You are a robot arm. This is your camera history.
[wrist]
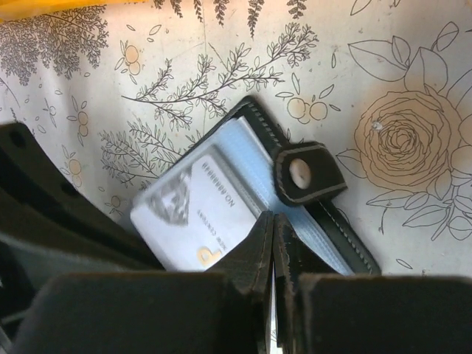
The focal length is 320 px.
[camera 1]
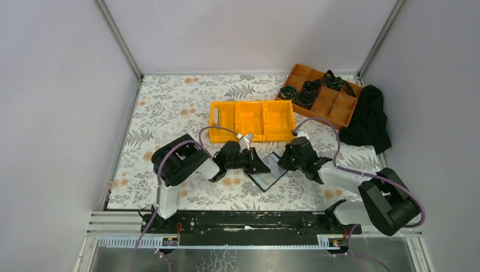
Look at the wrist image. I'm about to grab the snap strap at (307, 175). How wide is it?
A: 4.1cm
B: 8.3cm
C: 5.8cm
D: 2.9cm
D
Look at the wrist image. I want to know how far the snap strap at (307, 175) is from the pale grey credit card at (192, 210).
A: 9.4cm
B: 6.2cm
B
